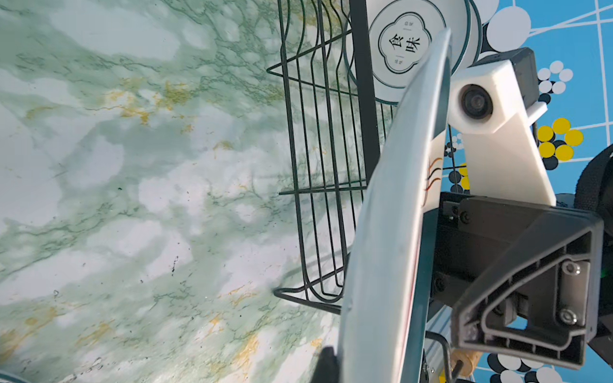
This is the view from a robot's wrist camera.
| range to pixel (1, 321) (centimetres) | 21.4 |
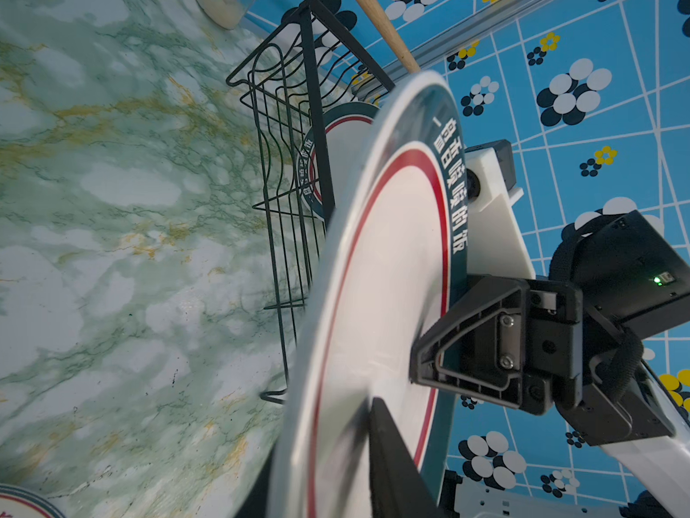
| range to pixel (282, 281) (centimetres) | 43.6 |
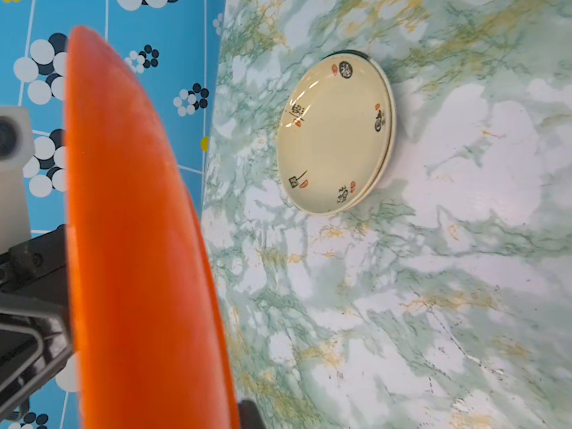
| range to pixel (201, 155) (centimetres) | 69.4 |
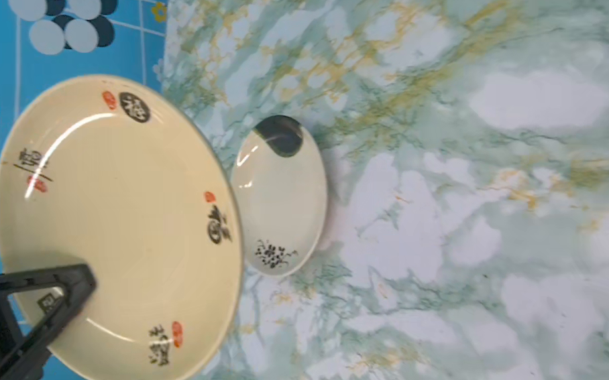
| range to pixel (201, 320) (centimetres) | 22.3 |
